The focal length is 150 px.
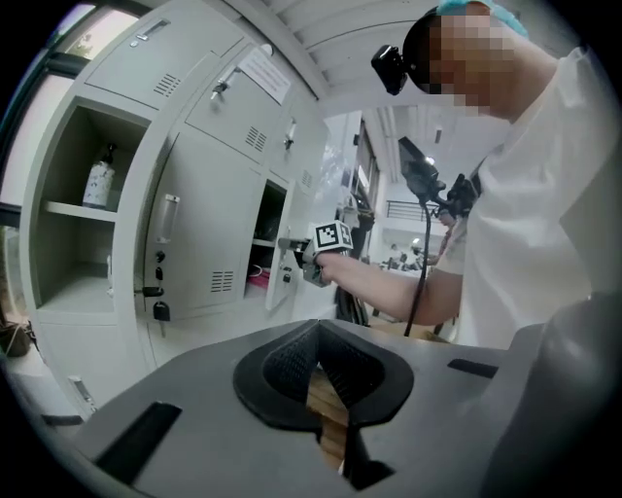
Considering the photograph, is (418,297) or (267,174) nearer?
(418,297)

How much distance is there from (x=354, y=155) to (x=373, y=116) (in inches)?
90.03

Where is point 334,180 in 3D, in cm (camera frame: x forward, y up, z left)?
(101.0, 49.4, -14.6)

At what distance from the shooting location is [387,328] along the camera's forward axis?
0.89 meters

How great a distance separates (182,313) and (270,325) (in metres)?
0.38

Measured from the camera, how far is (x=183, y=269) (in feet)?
0.95

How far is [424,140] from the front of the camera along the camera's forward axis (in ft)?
11.09

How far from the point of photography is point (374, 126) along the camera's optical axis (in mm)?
3313

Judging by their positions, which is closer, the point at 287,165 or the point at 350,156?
the point at 287,165

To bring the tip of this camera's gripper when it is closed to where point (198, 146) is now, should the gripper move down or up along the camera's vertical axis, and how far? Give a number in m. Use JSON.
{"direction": "up", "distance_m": 0.301}

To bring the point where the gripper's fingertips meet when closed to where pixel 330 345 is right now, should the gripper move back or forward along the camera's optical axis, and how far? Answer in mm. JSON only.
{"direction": "back", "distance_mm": 22}

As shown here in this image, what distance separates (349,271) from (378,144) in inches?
211.36

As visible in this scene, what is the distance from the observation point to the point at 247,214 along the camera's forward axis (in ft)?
1.40

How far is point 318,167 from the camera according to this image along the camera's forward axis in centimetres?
69.2

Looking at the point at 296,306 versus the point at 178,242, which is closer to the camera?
the point at 178,242

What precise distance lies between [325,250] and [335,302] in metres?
0.81

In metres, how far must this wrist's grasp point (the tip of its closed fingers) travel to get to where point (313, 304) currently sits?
0.74

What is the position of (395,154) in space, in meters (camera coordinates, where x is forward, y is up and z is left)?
(4.423, 3.412, -2.904)

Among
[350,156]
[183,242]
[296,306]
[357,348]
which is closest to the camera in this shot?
[357,348]

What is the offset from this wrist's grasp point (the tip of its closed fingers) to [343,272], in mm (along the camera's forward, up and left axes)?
(226, -3, -59)

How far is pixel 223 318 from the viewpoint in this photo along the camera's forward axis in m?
0.40

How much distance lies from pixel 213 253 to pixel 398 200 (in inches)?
270.60

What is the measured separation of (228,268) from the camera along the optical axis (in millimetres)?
401

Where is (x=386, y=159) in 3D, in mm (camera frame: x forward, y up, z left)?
(4668, 3313, -2650)

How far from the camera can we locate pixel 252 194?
16.76 inches

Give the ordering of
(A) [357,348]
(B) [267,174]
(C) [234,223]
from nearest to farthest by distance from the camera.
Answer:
(A) [357,348]
(C) [234,223]
(B) [267,174]

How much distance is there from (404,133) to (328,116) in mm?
3981
